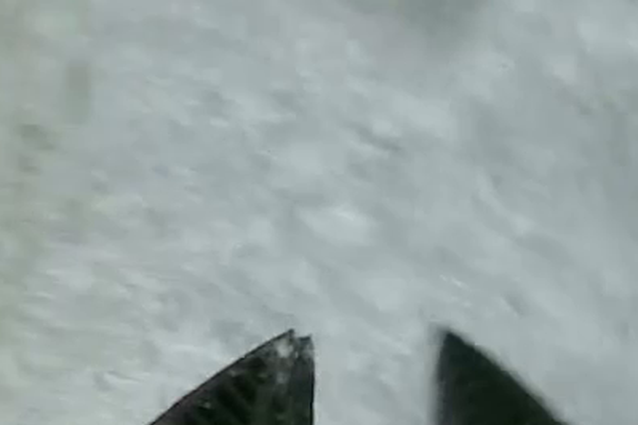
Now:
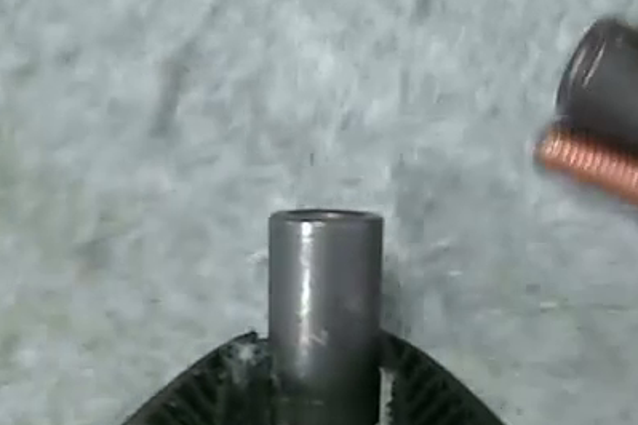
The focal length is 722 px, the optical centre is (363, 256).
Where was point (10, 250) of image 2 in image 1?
out of view
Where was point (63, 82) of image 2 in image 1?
out of view
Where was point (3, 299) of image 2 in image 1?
out of view
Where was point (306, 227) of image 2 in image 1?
out of view
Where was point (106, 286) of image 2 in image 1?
out of view
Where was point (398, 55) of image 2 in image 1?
out of view
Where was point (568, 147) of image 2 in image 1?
out of view
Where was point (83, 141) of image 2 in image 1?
out of view
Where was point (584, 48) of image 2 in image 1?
out of view
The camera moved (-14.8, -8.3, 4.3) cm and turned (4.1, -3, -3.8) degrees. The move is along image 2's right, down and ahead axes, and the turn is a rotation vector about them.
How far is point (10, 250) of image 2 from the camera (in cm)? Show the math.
Same point in image 1: out of view, so can't triangulate
Depth ≈ 14.8 cm
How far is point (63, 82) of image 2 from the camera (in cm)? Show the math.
Same point in image 1: out of view, so can't triangulate
Depth ≈ 13.9 cm
